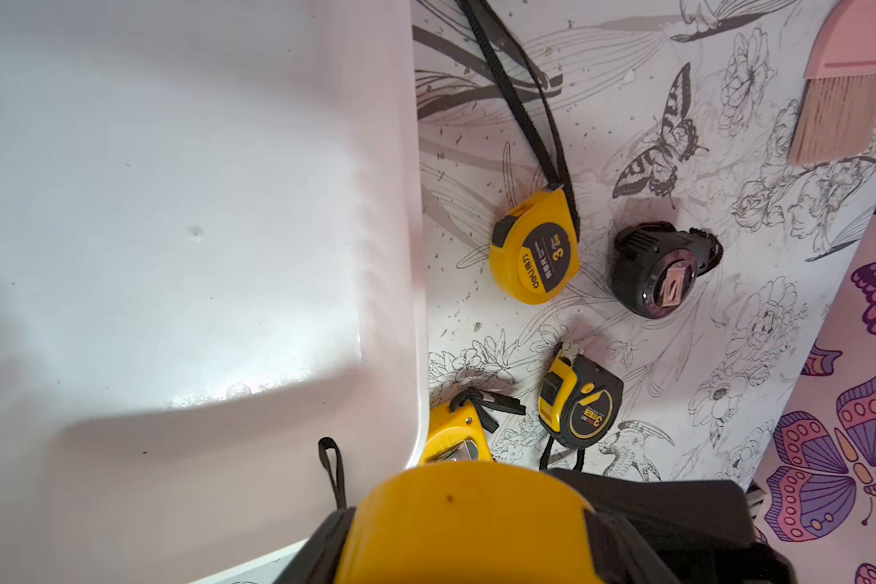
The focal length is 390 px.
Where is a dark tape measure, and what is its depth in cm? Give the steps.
Position in the image: (664, 256)
Edges: (624, 230), (689, 289)
Span in the image = √((689 - 624)² + (289 - 230)²) = 88 px
Real span ≈ 6.2 cm
Depth = focal length × real span / span in the image = 390 × 6.2 / 88 = 27.5 cm
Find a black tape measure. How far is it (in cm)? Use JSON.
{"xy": [583, 390], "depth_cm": 26.9}
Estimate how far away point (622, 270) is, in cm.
27.0
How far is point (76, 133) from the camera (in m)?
0.14
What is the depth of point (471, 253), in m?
0.23
